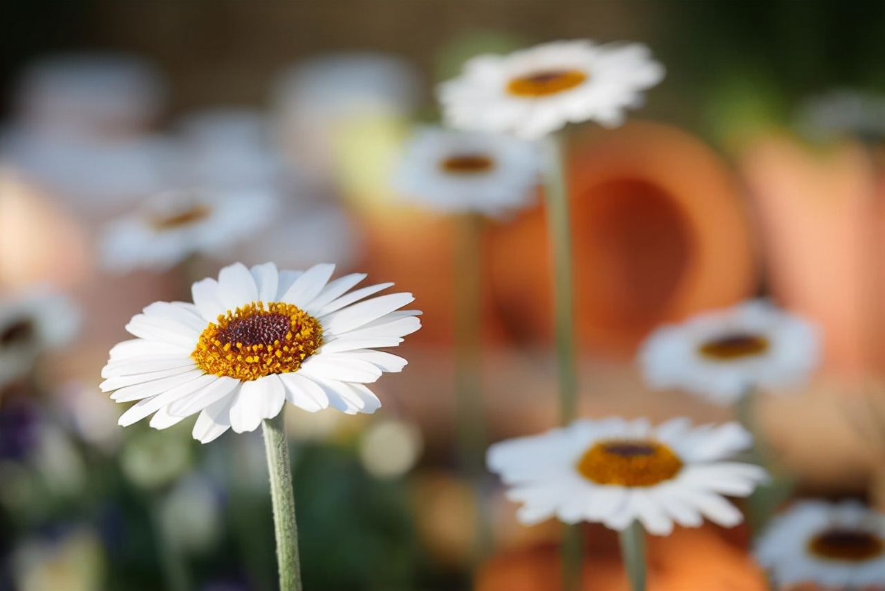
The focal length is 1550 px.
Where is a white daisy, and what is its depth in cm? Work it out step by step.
Location: (258, 348)
Edge pixels: (104, 375), (417, 319)
Size in the image = sqrt((417 - 104)**2 + (375 - 319)**2) = 318 px
Actual size ~ 5.1 cm
Distance = focal length * actual size / size in the image = 1550 * 5.1 / 318 = 24.9 cm
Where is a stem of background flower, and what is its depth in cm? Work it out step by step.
Location: (471, 367)
Edge pixels: (465, 214), (479, 559)
Size in the image = sqrt((479 - 465)**2 + (559 - 214)**2) = 345 px
Actual size ~ 10.1 cm
Distance = focal length * actual size / size in the image = 1550 * 10.1 / 345 = 45.4 cm
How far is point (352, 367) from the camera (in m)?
0.241
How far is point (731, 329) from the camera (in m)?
0.375
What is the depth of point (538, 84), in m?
0.334
